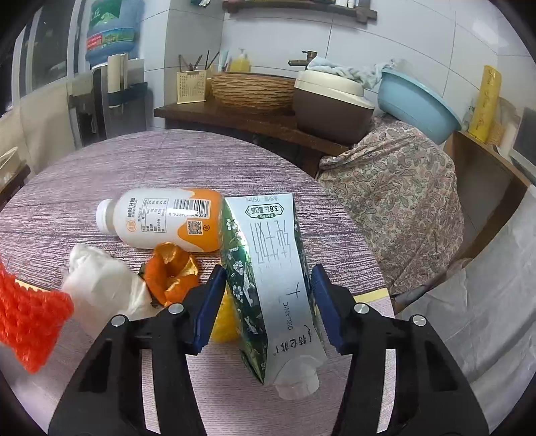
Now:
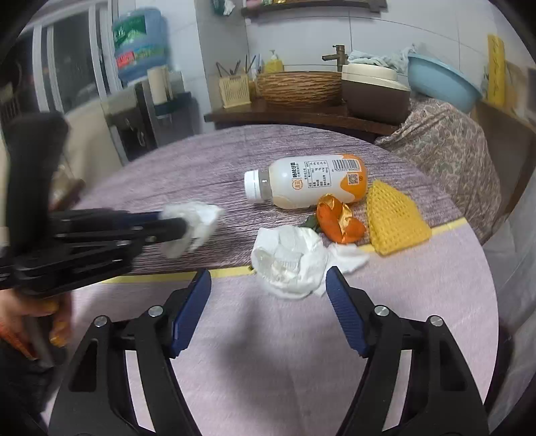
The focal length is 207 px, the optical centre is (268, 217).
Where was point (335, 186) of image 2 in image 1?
[172, 234]
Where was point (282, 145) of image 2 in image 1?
[188, 159]
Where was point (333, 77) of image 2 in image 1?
[288, 84]
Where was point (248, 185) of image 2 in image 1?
[98, 215]
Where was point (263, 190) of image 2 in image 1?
[108, 223]
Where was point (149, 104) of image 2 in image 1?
[104, 92]
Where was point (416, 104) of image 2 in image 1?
[380, 125]
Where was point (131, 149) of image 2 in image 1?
[86, 134]
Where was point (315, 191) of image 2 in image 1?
[149, 236]
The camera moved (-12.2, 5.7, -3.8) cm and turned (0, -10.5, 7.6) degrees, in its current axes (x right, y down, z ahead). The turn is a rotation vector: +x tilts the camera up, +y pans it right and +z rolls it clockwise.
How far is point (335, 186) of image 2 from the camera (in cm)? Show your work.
Match in image 1: (172, 234)
Lens distortion: too large to triangulate
Depth ≈ 21.4 cm
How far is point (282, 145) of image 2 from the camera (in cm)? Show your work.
Match in image 1: (188, 159)
Lens distortion: too large to triangulate
Depth ≈ 40.4 cm
